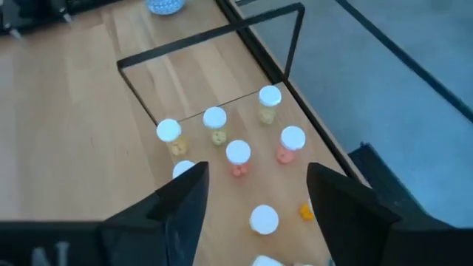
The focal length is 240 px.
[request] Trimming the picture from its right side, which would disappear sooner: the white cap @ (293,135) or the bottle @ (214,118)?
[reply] the white cap
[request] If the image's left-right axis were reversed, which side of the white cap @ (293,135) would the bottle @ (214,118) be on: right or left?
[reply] right
